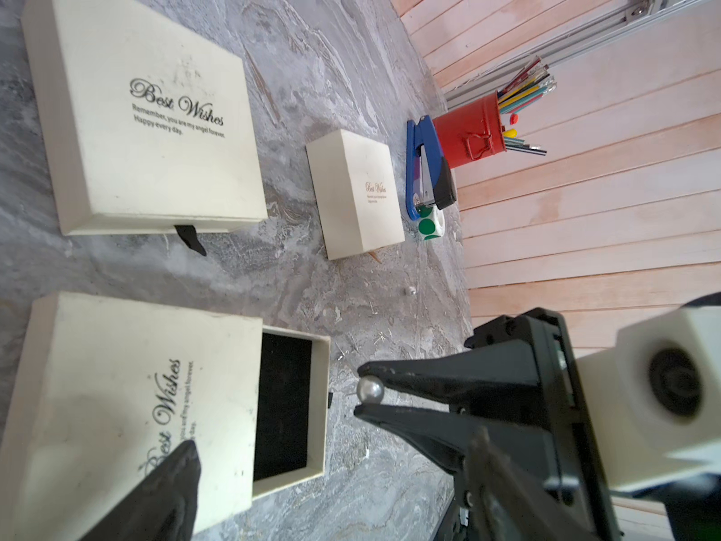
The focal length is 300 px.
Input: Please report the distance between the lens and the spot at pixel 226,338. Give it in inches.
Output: It's 4.9 inches away.
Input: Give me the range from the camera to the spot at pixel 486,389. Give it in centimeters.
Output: Around 14.8 centimeters.
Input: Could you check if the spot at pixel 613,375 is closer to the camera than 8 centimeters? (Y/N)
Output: N
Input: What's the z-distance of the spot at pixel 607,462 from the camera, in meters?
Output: That's 0.133 meters.
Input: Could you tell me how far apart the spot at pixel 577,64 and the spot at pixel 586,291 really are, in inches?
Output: approx 17.4 inches
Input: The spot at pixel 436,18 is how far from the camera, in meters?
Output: 0.571 meters or so.
